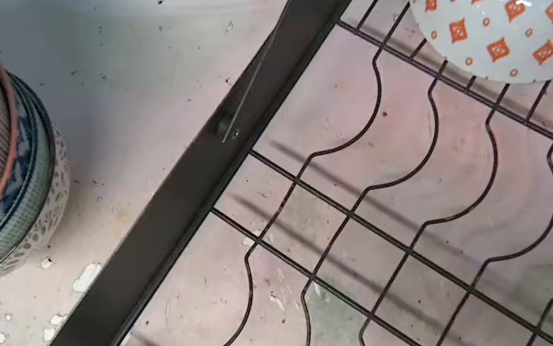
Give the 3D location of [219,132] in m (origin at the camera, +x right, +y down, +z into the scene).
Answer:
(-0.026, -0.016, 0.234)

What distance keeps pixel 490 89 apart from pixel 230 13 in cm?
17.2

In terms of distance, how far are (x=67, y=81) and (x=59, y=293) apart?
0.440 feet

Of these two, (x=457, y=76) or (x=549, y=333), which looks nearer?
(x=549, y=333)

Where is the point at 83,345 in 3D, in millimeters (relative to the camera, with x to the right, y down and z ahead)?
(-92, 78, 223)

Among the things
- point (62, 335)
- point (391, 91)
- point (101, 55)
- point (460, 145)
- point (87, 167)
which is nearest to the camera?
point (62, 335)

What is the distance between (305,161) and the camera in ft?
0.911

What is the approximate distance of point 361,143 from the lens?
281 mm

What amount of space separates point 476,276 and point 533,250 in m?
0.033

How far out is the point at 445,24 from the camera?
25.4 cm

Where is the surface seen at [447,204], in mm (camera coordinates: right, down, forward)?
(95, 18, 259)

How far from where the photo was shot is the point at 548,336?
0.737ft

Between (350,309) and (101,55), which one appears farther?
(101,55)

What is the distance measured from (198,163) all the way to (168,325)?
3.73 inches

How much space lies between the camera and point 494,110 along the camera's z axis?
260mm

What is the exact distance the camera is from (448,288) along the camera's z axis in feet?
0.800

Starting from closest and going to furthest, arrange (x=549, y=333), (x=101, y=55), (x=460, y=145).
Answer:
1. (x=549, y=333)
2. (x=460, y=145)
3. (x=101, y=55)

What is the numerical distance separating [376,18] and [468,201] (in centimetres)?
12.5

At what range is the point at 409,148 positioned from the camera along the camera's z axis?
0.897 feet

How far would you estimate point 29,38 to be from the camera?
35.4 cm

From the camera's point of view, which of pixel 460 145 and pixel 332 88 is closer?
pixel 460 145

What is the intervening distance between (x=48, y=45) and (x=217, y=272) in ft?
0.649

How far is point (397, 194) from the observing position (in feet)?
0.871
